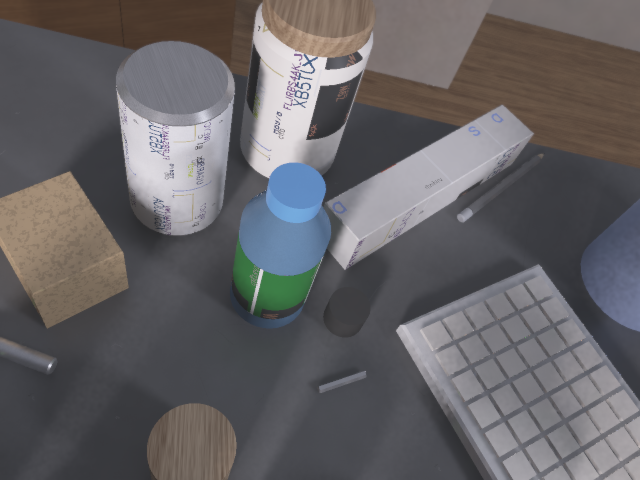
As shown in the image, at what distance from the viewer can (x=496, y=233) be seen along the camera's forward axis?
485 mm

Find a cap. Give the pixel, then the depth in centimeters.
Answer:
(346, 312), 39.8 centimeters

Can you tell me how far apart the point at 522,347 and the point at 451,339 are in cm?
5.1

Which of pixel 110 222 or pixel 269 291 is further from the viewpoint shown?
pixel 110 222

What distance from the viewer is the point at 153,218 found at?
40.8 centimetres

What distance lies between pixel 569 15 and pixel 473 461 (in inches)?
85.67

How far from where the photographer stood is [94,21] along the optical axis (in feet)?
4.644

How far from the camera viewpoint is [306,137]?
42.0 centimetres

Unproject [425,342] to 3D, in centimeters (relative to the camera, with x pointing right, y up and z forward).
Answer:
(7.1, -6.9, 40.5)

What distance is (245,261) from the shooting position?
1.143 ft

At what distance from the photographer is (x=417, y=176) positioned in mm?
445

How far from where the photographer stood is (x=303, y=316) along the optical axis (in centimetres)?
41.3

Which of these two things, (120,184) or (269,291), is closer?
(269,291)

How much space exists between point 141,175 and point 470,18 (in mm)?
1561

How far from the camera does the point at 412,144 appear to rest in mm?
519

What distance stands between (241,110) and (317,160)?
0.096m

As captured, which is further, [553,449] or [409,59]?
[409,59]

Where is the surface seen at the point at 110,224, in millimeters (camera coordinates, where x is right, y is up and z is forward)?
(-146, 11, 422)

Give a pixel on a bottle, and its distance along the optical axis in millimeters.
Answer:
(280, 247), 326 millimeters
